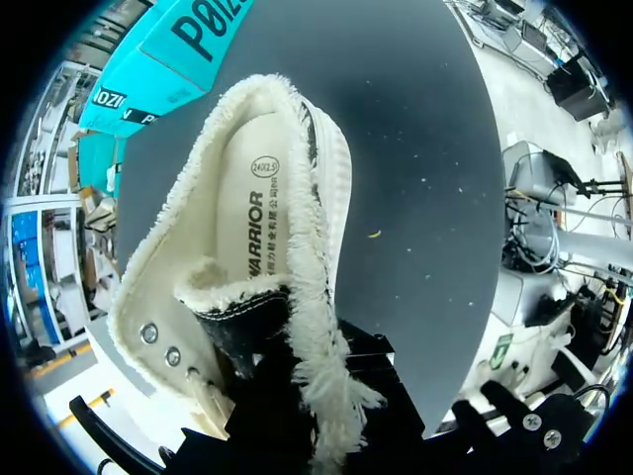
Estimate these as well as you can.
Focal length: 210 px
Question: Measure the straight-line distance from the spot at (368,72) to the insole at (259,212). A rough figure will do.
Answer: About 22 cm.

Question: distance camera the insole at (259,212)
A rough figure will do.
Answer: I'd say 10 cm.

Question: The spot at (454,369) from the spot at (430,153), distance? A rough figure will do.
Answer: ~26 cm

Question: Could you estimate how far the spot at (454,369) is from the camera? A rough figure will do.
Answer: It's roughly 19 cm from the lens.

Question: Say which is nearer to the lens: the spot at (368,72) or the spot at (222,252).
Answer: The spot at (222,252) is closest.

